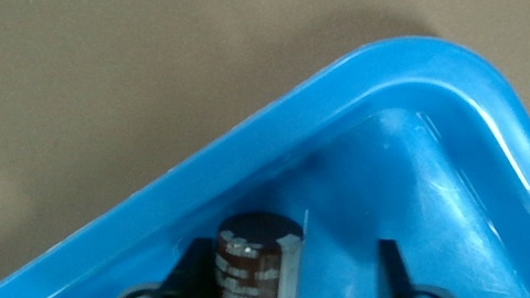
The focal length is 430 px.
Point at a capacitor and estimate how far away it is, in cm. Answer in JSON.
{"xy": [257, 258], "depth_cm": 13.2}
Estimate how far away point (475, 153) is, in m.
0.14
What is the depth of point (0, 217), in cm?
16.4
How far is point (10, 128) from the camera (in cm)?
15.8
